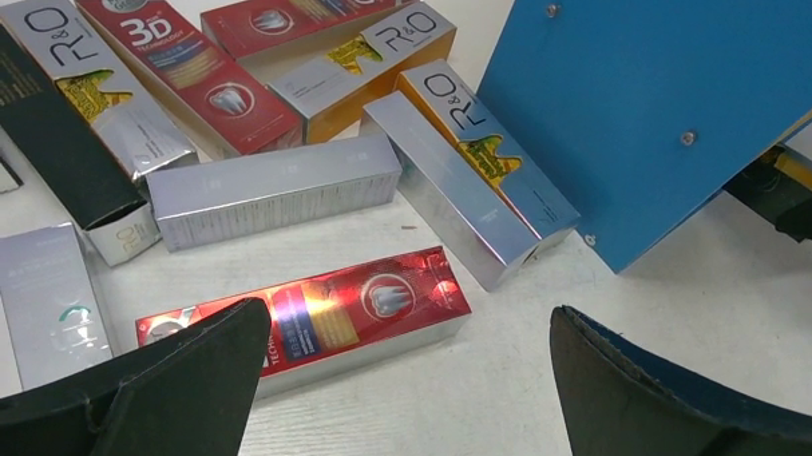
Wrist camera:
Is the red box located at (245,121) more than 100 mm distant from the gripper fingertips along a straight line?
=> yes
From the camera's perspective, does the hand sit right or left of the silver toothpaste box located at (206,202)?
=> right
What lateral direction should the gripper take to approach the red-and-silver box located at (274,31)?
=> left
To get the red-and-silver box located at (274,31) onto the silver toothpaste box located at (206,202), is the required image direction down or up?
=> down
